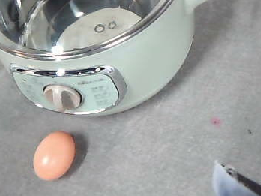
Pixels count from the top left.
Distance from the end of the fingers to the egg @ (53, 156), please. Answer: 24.6 cm.
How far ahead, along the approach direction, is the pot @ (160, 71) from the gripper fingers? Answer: 23.8 cm.
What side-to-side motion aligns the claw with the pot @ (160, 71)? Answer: Right 5.9 cm.
